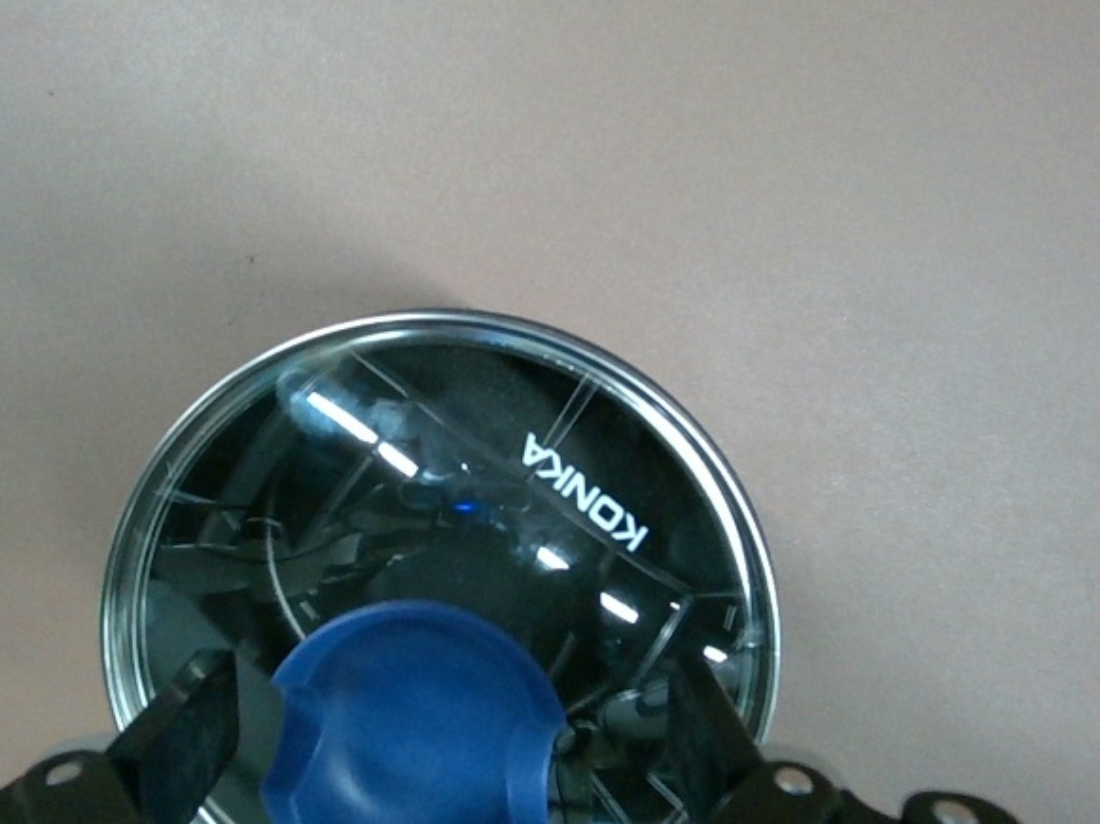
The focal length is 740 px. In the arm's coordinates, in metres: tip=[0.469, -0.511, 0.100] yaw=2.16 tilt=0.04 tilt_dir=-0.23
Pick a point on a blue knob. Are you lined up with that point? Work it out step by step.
Blue knob: at (402, 686)
Spot straight below the gripper: (454, 698)
Offset right in the picture: about -0.008 m
Offset up in the picture: about 0.013 m
Picture right, in the arm's axes = (cos(yaw), sin(yaw)) = (cos(2.16), sin(2.16)) = (-0.556, 0.831)
Picture up, in the arm's axes = (-sin(yaw), cos(yaw)) = (-0.831, -0.556)
Move = offset right * picture right + offset up * picture up = -0.008 * (-0.556, 0.831) + 0.013 * (-0.831, -0.556) = (-0.006, -0.014) m
Goal = tip + move = (0.469, -0.511) + (-0.006, -0.014) = (0.463, -0.525) m
Length of the move = sqrt((-0.006)^2 + (-0.014)^2) = 0.015 m
Lined up (within 0.02 m)? 0.015 < 0.02, so yes
